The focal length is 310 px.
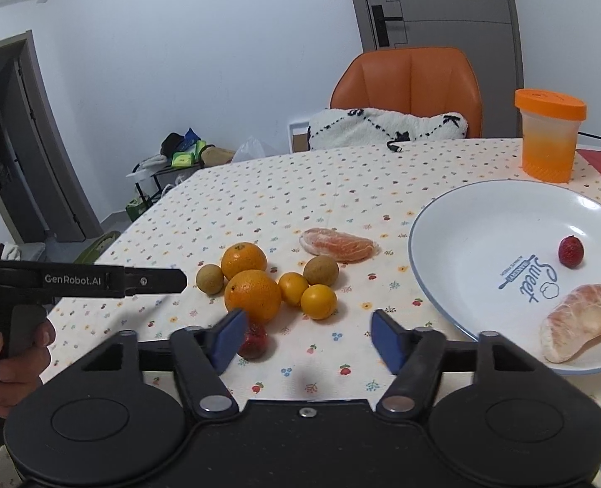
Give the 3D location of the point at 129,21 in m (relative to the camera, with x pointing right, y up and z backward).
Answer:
(-1.168, 1.491, -1.455)

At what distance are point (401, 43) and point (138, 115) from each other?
5.846 feet

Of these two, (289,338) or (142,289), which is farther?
(289,338)

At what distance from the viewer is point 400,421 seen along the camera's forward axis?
0.05 m

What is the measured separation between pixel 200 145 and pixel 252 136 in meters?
0.38

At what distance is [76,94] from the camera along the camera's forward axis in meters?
1.85

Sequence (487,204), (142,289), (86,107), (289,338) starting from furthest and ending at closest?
(86,107) > (487,204) > (289,338) > (142,289)

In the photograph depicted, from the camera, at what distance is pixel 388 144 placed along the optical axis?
47.6 cm

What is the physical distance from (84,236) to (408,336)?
10.401ft

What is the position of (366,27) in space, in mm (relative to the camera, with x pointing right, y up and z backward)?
(336, 1116, -1297)

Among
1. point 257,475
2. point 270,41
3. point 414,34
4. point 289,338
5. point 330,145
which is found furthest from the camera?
point 270,41

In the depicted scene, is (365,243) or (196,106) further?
(196,106)

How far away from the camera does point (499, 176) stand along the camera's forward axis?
1.071 feet

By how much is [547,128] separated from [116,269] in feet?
1.45

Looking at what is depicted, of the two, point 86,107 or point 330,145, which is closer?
point 330,145

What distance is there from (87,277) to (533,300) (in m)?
0.29

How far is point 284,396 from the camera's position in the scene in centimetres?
17.4

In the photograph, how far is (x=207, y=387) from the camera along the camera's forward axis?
6.3 cm

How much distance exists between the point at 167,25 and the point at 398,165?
1905 mm

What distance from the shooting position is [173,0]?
53.18 inches

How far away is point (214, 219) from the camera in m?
0.40

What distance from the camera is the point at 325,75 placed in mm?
1519

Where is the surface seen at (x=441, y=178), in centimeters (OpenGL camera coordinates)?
(17.4, 8.1, -35.3)
